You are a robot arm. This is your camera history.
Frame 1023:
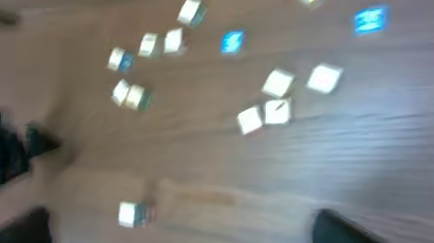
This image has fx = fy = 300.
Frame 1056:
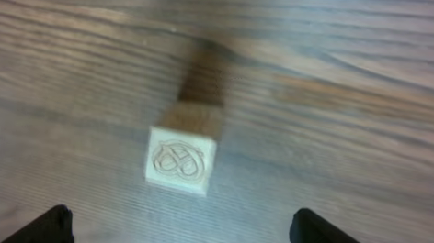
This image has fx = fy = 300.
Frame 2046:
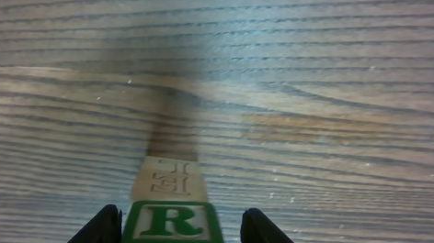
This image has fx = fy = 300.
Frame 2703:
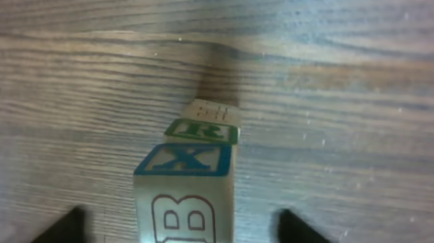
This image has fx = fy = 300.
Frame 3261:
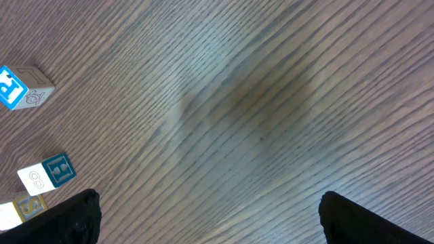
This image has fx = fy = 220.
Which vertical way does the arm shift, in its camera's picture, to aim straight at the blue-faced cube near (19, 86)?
up
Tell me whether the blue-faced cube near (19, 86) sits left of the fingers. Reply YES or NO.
YES
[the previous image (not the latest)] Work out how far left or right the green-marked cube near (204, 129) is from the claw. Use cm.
0.6 cm right
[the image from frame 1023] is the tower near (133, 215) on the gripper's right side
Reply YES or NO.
NO
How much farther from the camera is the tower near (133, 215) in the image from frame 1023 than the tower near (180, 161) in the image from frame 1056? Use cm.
37.0 cm
